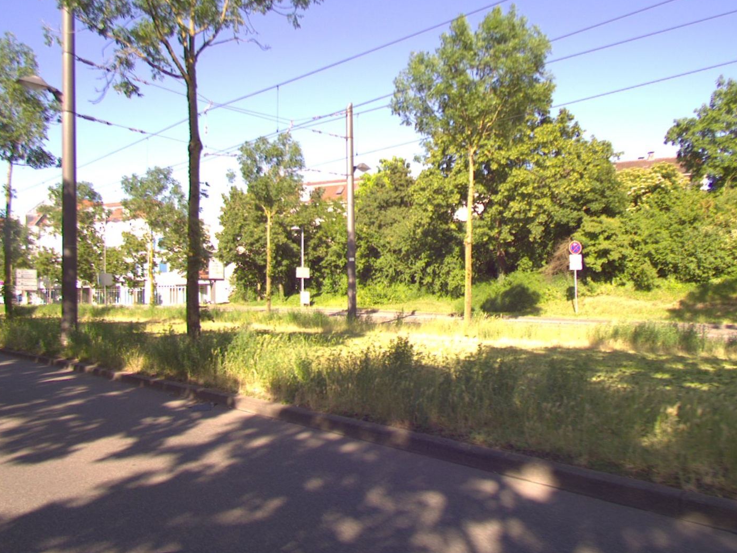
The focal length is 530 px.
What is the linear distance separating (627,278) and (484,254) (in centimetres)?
1110

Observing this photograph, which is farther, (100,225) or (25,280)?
(25,280)

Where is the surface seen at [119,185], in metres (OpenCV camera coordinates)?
(-13.35, -4.75, 28.86)

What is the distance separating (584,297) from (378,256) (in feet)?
60.3

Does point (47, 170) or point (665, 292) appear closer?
point (47, 170)

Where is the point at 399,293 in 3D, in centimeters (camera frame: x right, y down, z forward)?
(231, 120, 3857)

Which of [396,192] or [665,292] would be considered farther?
[396,192]

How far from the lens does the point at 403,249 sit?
121 feet

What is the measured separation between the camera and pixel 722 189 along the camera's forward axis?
28.1m

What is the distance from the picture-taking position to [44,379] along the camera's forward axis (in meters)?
9.21

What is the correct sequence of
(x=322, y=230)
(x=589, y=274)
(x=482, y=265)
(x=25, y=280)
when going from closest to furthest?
(x=589, y=274)
(x=482, y=265)
(x=322, y=230)
(x=25, y=280)

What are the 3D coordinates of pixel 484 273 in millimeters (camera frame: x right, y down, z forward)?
(7616, -217, 34350)

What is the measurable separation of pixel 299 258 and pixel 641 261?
84.2 ft

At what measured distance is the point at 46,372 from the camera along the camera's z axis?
10076mm

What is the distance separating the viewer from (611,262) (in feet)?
84.1

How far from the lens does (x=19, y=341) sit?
1352 centimetres

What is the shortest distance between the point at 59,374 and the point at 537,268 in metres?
25.0

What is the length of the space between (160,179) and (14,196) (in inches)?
537

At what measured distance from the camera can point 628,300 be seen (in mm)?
24125

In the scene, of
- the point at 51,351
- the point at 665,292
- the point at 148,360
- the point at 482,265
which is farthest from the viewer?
the point at 482,265

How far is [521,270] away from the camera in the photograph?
30.2 metres

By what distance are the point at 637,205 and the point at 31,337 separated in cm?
2689

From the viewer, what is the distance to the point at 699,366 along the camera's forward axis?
28.3ft
